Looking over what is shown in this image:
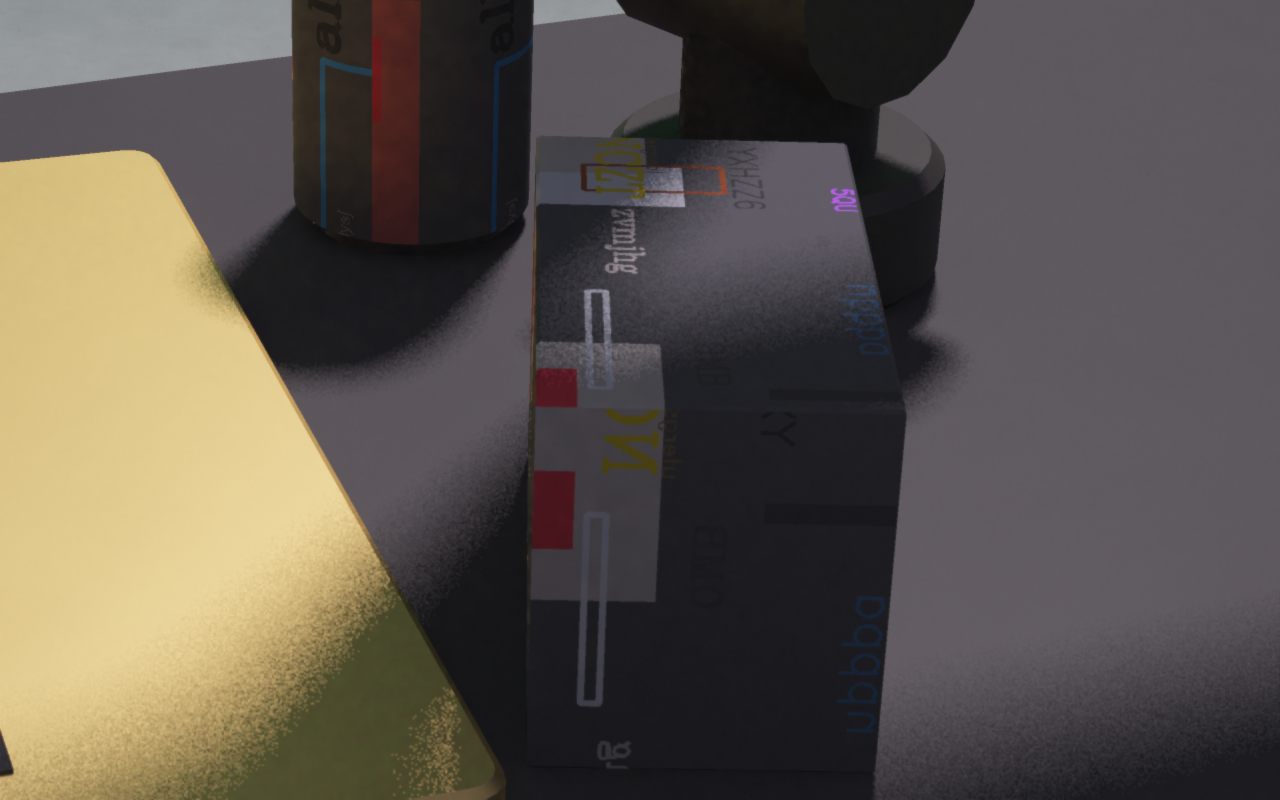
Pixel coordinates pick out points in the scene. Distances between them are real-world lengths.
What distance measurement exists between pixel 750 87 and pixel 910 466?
11.5 centimetres

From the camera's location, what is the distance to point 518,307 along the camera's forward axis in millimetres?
818

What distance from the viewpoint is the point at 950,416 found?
0.773 m

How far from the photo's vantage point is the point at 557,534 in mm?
605

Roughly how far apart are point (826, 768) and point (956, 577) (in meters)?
0.087

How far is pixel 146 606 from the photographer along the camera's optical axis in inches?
25.84

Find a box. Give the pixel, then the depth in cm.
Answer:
[707,459], 59.8 cm

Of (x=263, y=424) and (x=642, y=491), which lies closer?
(x=642, y=491)

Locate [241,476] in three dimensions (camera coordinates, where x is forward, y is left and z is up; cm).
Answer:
(70.7, 9.0, -1.7)

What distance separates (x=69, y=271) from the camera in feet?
2.621

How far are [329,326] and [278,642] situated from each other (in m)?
0.172

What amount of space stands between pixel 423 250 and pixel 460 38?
62mm

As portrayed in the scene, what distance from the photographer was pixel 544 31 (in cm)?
99.8

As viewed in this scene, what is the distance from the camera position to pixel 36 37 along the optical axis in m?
3.423

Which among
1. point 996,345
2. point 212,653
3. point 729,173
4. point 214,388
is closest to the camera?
point 212,653

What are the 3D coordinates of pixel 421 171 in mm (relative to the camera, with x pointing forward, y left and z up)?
(827, 57, 60)

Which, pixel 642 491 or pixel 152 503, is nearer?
pixel 642 491

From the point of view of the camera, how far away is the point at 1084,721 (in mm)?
653
